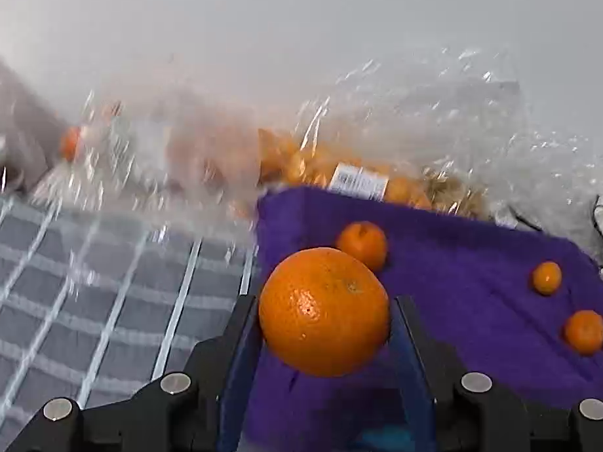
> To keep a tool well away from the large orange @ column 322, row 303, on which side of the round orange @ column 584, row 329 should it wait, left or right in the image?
right
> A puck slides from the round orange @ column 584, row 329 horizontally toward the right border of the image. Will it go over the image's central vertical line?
no
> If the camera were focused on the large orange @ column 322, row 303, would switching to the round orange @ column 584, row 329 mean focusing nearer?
no
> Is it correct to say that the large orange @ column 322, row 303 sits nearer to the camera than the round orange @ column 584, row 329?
yes
